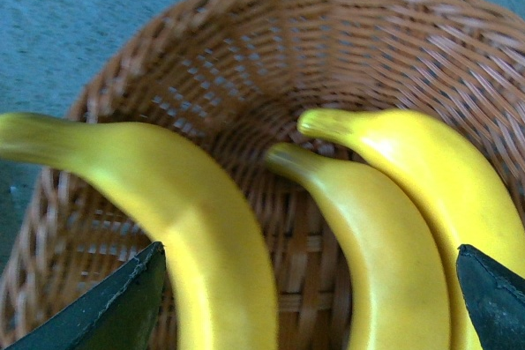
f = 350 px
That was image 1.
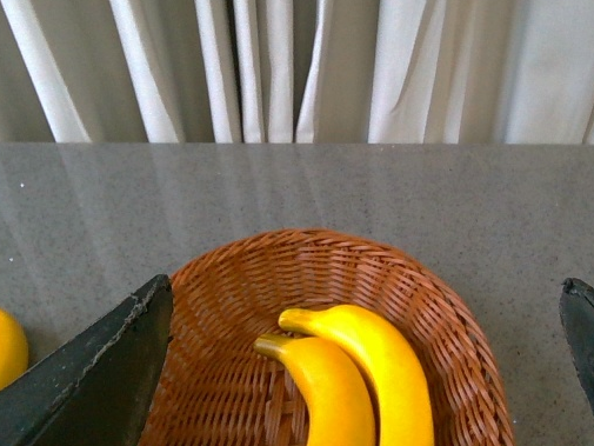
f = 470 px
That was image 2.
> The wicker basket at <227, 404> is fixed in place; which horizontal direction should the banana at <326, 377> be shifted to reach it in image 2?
left
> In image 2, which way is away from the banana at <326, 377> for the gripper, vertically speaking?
up
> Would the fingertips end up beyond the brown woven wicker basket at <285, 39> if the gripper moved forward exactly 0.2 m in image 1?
Yes
